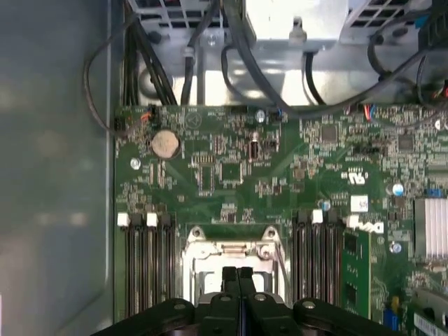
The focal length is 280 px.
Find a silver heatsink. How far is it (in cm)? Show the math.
Location: (431, 210)
Edges: (431, 199), (431, 259)
Apparent span = 259 − 199 = 60 px
True span ≈ 4.3 cm
Depth = focal length × true span ÷ apparent span = 280 × 4.3 ÷ 60 = 20.1 cm
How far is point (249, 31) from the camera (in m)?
0.133
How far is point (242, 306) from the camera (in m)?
0.117
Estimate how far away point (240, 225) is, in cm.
20.8
